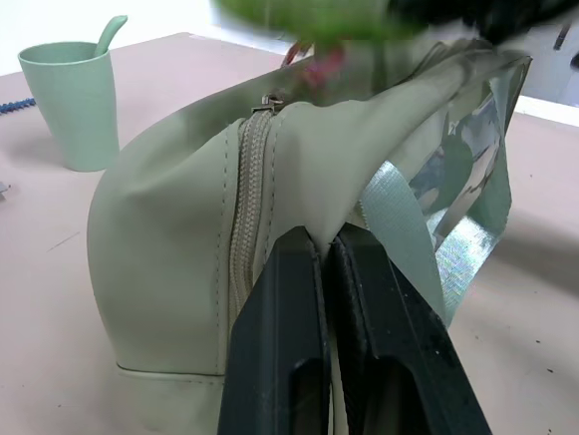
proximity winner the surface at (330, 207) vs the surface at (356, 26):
surface at (330, 207)
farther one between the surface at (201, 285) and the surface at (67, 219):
surface at (67, 219)
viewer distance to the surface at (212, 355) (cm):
12.8
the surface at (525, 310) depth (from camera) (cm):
26.4
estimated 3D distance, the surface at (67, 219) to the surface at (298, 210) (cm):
27.6
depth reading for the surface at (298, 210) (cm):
10.2
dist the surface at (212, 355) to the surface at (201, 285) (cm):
2.5
